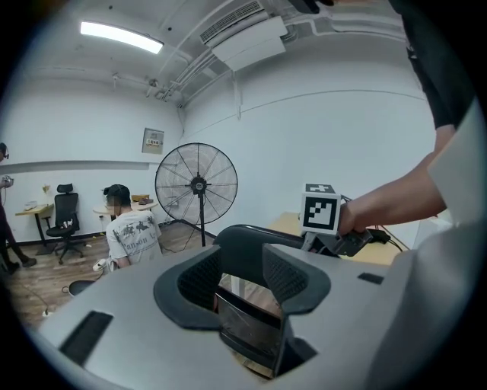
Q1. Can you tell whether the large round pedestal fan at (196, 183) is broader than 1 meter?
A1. no

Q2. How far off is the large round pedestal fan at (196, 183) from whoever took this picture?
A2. About 104.3 centimeters.

